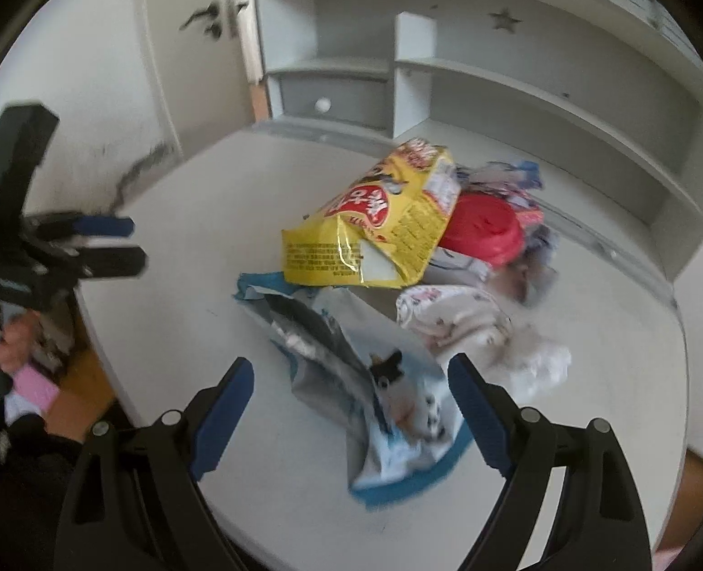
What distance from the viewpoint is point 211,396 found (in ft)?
0.250

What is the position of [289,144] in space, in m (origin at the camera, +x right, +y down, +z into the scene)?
(-0.097, -0.220, 0.388)

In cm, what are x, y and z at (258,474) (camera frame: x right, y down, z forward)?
(-5.7, 11.5, 13.4)

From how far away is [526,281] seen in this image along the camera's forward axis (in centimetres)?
20.2

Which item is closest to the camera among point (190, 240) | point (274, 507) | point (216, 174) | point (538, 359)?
point (274, 507)

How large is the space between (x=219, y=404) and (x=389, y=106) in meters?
0.425

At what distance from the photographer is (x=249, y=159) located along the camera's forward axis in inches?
14.39

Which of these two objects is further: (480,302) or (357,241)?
(480,302)

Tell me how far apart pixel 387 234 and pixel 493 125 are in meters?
0.405

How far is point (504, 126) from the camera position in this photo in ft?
1.221

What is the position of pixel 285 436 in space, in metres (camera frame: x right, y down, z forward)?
(-0.041, 0.093, 0.151)

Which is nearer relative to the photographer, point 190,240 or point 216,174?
point 190,240

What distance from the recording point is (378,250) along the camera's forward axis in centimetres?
16.4

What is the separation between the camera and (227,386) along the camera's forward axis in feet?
0.271

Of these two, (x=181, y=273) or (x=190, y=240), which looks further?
(x=190, y=240)

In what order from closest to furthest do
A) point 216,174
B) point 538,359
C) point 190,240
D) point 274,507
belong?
point 274,507 → point 538,359 → point 190,240 → point 216,174

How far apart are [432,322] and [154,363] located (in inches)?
8.64

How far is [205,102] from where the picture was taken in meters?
0.668

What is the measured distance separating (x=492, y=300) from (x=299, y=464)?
172 millimetres

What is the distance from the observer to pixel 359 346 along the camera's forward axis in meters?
0.127

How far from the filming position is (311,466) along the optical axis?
139 mm

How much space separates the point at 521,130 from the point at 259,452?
0.553 m

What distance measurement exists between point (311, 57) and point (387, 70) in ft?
0.718
